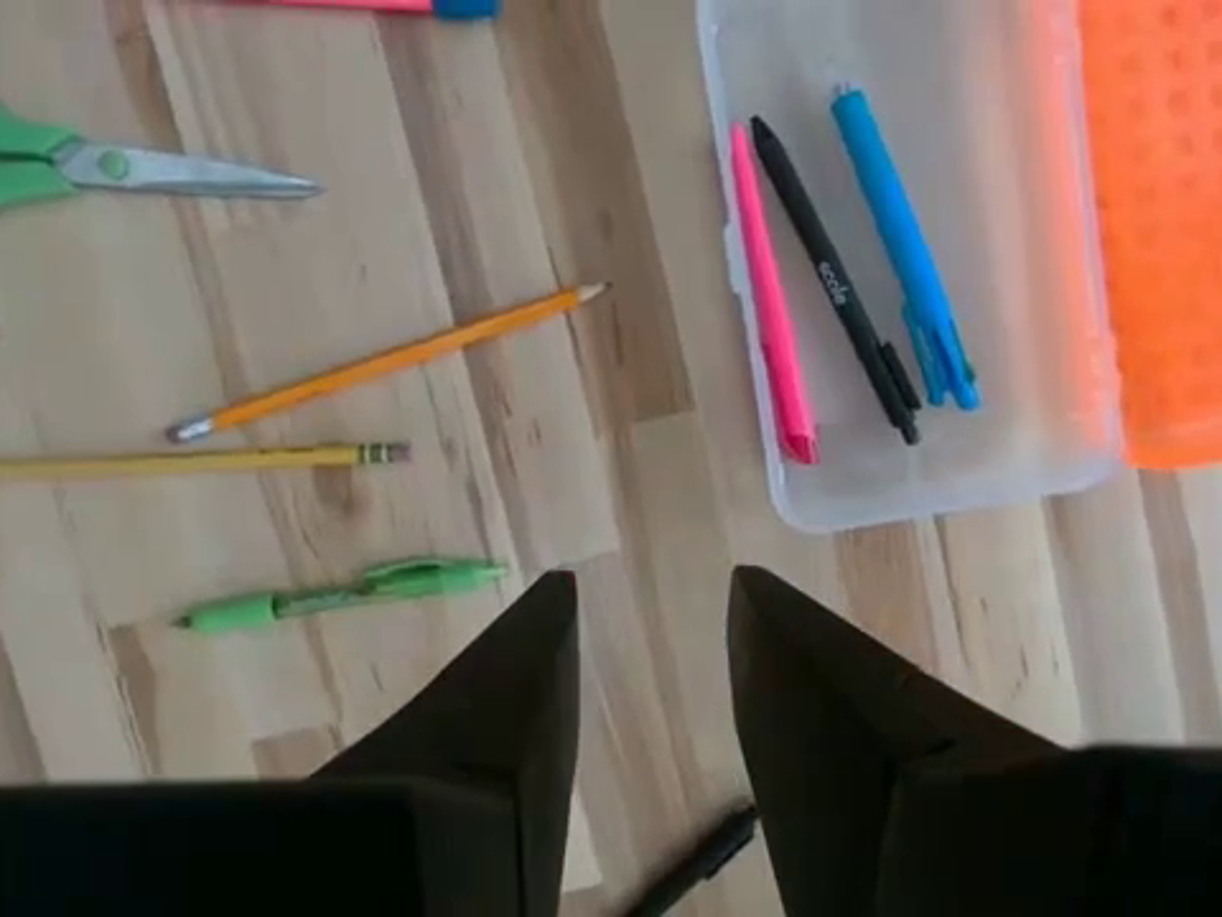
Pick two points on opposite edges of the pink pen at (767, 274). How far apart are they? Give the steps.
True size ~ 13.9 cm
Endpoints: (739, 122), (802, 463)
Apparent size = sqrt((802 - 739)**2 + (463 - 122)**2) = 347 px
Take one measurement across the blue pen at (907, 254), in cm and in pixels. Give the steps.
True size ~ 13.2 cm
Endpoints: (853, 86), (957, 406)
Apparent size = sqrt((957 - 853)**2 + (406 - 86)**2) = 336 px
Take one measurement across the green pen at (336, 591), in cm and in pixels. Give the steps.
True size ~ 14.0 cm
Endpoints: (175, 618), (502, 565)
Apparent size = sqrt((502 - 175)**2 + (618 - 565)**2) = 331 px
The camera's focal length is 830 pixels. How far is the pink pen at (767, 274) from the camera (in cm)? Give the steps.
Depth = focal length * true size / apparent size = 830 * 13.9 / 347 = 33.2 cm
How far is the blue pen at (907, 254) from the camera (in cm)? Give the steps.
Depth = focal length * true size / apparent size = 830 * 13.2 / 336 = 32.6 cm
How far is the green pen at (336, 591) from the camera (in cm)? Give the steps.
Depth = focal length * true size / apparent size = 830 * 14.0 / 331 = 35.1 cm
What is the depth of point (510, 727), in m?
0.064
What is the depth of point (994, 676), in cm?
35.7
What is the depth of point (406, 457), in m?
0.340
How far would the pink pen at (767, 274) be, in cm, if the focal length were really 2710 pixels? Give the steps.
Depth = focal length * true size / apparent size = 2710 * 13.9 / 347 = 108.6 cm
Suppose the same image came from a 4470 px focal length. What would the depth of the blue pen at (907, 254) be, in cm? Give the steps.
Depth = focal length * true size / apparent size = 4470 * 13.2 / 336 = 175.6 cm
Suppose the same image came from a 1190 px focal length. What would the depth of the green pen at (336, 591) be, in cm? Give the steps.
Depth = focal length * true size / apparent size = 1190 * 14.0 / 331 = 50.3 cm
